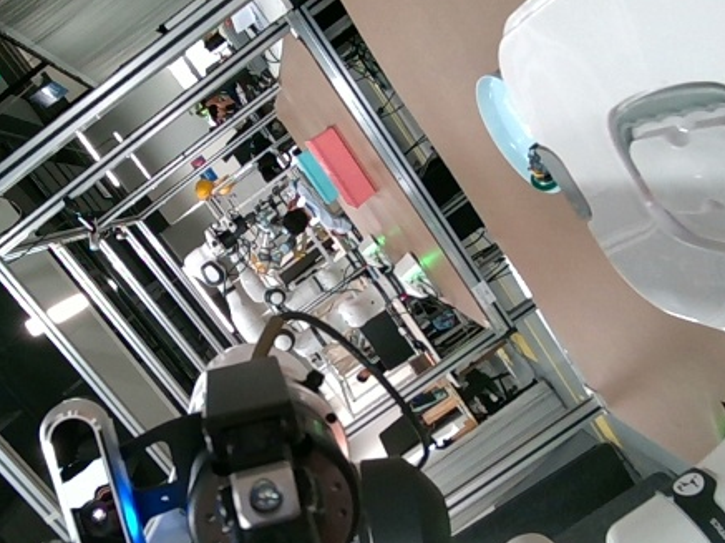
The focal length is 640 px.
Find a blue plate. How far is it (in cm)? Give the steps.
Location: (506, 128)
Edges: (483, 79), (537, 189)
Span in the image = sqrt((537 - 483)^2 + (189 - 79)^2) = 123 px
True span: about 16.7 cm
Depth = focal length * true span / span in the image = 640 * 16.7 / 123 = 86.9 cm
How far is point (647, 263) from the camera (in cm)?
43.0
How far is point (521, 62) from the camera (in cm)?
41.2
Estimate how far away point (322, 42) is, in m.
1.934
